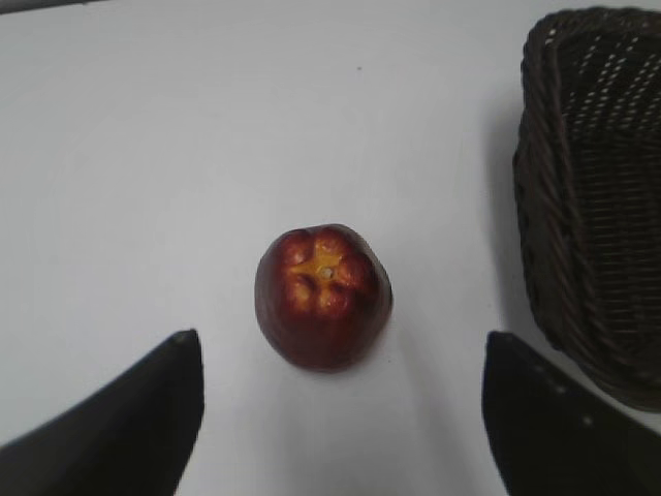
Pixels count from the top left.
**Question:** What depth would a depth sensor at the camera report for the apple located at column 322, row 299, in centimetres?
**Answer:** 22.9

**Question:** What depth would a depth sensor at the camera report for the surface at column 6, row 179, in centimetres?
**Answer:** 30.7

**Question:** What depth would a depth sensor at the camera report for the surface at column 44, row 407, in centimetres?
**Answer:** 27.5

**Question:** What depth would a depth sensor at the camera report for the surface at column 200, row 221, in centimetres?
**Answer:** 31.1

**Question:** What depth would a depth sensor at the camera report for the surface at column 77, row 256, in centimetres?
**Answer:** 29.8

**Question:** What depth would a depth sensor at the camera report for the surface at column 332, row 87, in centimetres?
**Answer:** 34.5

